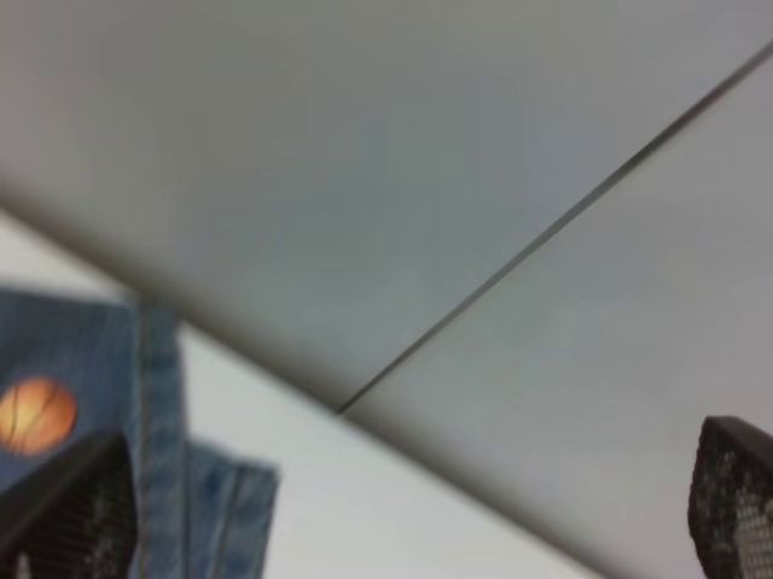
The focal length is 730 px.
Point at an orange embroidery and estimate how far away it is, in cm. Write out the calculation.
Pixel: (35, 413)
Endpoints: (38, 379), (38, 454)
Size in the image = 454 − 379 = 75 px
True size ≈ 3.1 cm
Depth = focal length × true size / size in the image = 730 × 3.1 / 75 = 30.2 cm
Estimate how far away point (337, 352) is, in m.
0.354
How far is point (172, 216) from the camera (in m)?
0.311
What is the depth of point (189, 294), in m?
0.353
